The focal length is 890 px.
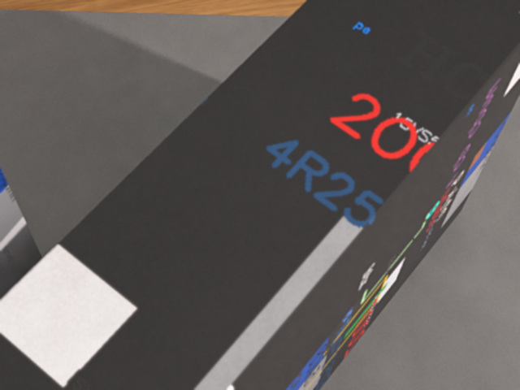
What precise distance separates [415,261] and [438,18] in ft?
0.486

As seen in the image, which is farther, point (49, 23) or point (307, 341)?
point (49, 23)

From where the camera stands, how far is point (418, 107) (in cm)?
25.4

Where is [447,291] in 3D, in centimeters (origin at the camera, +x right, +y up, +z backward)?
(8.6, -4.4, -40.7)

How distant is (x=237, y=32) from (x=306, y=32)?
0.699ft

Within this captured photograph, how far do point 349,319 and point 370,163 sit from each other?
0.312 feet

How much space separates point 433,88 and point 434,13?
2.8 cm

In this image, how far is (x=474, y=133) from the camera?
299 mm

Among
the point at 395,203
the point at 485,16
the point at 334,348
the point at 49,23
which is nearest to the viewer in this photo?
the point at 395,203

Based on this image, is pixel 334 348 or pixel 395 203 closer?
pixel 395 203

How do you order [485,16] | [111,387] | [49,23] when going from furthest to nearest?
1. [49,23]
2. [485,16]
3. [111,387]

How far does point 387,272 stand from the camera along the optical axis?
33.1cm

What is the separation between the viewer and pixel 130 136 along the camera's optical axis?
0.441m

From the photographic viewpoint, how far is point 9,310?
0.729 feet

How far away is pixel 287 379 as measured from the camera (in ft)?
0.926

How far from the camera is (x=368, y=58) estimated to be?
262 millimetres

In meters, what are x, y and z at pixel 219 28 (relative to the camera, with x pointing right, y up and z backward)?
(-0.022, 0.089, -0.475)

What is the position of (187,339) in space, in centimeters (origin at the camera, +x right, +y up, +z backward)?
(-1.8, -3.6, -22.0)

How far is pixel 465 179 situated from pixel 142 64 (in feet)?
0.614

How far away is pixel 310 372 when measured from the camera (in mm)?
322

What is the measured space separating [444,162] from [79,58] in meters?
0.245

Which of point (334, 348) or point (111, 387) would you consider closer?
point (111, 387)

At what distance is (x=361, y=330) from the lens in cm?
37.7
